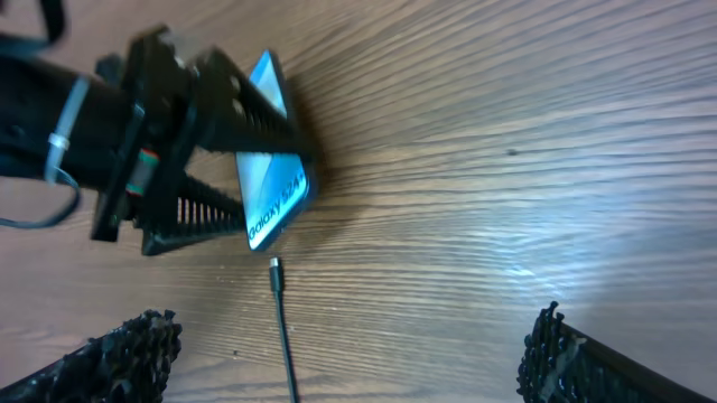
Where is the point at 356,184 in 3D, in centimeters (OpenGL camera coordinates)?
(0.1, 1.2, -27.9)

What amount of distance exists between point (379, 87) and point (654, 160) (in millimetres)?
181

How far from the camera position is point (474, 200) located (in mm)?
231

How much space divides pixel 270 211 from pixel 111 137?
0.095 meters

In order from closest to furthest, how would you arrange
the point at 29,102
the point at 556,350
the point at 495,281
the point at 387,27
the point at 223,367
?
the point at 556,350 → the point at 29,102 → the point at 495,281 → the point at 387,27 → the point at 223,367

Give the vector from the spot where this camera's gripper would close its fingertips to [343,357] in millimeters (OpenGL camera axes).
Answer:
(-9, -78, -163)

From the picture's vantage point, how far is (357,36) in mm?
306

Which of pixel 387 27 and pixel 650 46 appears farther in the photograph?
pixel 387 27

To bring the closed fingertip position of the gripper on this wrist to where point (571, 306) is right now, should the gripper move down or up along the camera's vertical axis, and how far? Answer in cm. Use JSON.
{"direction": "down", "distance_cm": 2.3}

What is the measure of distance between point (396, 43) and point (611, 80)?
149mm

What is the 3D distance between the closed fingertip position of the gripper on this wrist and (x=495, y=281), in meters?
0.148

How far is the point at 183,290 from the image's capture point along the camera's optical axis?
14.20 inches

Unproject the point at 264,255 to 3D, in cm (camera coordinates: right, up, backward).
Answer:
(-7.8, -4.8, -31.3)

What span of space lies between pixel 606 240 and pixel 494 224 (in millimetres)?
58

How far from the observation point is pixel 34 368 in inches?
19.48

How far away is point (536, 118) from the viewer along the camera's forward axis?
22.1 cm

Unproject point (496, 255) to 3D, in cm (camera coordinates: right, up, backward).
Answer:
(8.5, -3.4, -21.9)

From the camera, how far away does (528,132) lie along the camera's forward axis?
222 millimetres

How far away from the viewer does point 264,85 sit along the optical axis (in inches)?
11.32

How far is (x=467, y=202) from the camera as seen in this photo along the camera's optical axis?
233 mm

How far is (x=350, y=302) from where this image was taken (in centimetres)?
26.3

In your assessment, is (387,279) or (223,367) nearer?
(387,279)

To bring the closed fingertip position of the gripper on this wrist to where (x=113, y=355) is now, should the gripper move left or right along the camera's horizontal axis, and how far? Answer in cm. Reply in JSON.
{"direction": "left", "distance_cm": 4.7}

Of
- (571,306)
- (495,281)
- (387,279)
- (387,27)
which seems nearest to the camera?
(571,306)

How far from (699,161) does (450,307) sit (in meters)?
0.149

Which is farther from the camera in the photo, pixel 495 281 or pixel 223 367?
pixel 223 367
